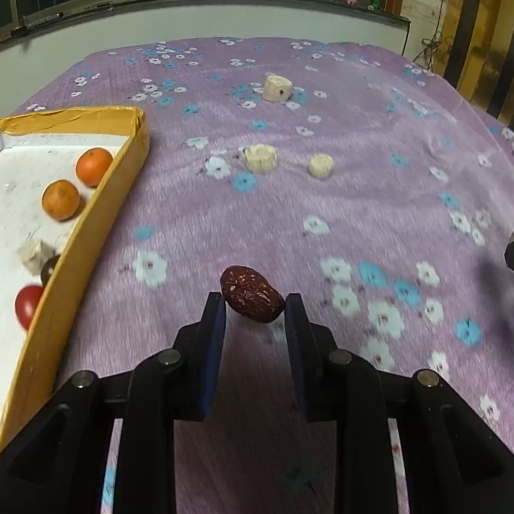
If the gripper were lined up over the oranges but meant to reach the wrinkled red date, which way should it shift in the image, left or right?
=> right
If the picture were rotated 90 degrees to the left, would the oranges sit below or above the wrinkled red date?
=> below
